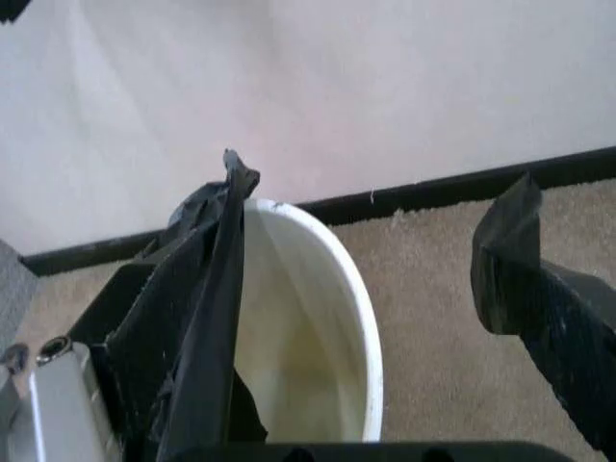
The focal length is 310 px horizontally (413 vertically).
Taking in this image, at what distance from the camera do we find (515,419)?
408 millimetres

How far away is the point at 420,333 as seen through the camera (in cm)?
49.0

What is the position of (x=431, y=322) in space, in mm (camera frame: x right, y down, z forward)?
(201, 108, 493)

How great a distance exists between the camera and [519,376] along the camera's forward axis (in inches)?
16.90

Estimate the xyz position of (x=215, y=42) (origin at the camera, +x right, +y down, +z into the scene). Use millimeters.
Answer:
(-119, -189, 413)

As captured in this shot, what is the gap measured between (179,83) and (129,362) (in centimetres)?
44.2

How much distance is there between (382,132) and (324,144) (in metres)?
0.093

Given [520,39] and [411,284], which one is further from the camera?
[411,284]

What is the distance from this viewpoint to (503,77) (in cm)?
43.3

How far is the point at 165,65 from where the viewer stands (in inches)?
17.06

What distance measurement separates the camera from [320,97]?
46.0cm

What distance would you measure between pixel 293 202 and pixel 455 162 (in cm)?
29.3

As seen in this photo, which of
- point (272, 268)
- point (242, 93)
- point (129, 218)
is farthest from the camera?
point (129, 218)

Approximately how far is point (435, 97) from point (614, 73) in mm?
236

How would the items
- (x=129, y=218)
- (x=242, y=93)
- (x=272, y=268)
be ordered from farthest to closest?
(x=129, y=218) > (x=242, y=93) > (x=272, y=268)

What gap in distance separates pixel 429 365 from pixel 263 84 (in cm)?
39.6

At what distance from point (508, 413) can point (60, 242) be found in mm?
879

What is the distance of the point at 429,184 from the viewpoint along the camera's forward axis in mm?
558

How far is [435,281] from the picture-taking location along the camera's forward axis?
0.522m

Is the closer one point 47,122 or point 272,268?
point 272,268

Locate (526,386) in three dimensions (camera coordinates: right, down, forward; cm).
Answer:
(30.5, 15.9, 42.3)

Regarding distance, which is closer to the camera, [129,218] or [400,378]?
[400,378]

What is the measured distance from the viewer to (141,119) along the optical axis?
48.9 cm
